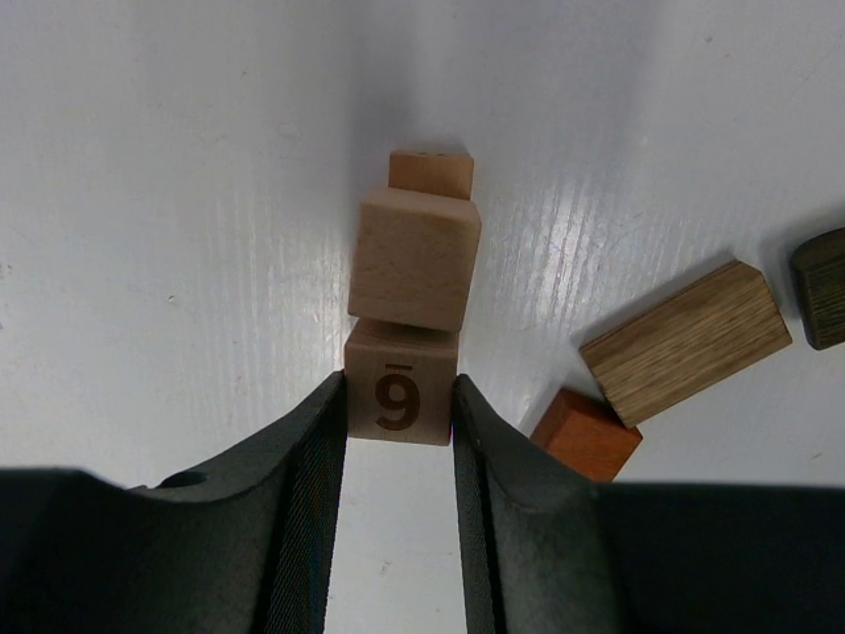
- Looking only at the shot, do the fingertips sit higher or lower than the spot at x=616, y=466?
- Higher
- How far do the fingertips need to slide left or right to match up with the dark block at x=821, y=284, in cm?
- Right: 12.6 cm
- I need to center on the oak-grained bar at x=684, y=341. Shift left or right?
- Right
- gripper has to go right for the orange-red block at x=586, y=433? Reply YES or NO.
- YES
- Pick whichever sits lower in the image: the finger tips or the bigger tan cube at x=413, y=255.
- The finger tips
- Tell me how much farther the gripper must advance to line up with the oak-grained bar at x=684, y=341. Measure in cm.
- 1.9 cm
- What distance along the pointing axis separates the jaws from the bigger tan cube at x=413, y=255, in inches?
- 0.4 in
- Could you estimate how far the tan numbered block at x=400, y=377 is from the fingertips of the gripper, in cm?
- 1.4 cm
